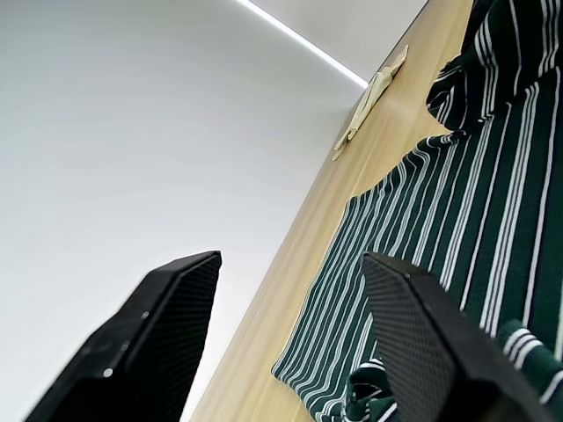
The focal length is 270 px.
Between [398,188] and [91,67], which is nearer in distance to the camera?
[398,188]

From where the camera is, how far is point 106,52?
729mm

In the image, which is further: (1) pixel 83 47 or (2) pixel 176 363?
(1) pixel 83 47

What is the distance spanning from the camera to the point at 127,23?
765 millimetres

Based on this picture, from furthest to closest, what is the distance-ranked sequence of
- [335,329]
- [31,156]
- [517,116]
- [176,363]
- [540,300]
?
[31,156]
[335,329]
[517,116]
[540,300]
[176,363]

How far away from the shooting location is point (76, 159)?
2.092ft

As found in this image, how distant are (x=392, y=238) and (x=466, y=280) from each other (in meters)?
0.110

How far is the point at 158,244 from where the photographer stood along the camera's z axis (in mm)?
654

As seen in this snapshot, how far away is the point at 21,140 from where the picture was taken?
611 mm

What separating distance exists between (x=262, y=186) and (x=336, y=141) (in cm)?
28.7

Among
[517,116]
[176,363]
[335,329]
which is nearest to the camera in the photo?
[176,363]

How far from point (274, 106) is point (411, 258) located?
0.754m

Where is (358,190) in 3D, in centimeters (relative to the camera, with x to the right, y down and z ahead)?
(12.3, -6.4, 44.6)

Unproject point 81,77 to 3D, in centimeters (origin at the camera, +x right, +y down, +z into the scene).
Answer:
(-53.2, -39.3, 69.1)

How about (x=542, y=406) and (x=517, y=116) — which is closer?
(x=542, y=406)

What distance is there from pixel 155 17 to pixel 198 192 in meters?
0.562

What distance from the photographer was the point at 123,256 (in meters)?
0.622

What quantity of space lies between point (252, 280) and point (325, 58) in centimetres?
79.1

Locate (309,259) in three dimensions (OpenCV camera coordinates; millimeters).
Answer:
(43, 57, 481)

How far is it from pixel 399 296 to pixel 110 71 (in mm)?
930

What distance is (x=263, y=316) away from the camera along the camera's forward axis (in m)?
0.540

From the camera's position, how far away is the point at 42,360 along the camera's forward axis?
52.0cm

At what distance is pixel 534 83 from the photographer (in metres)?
0.178
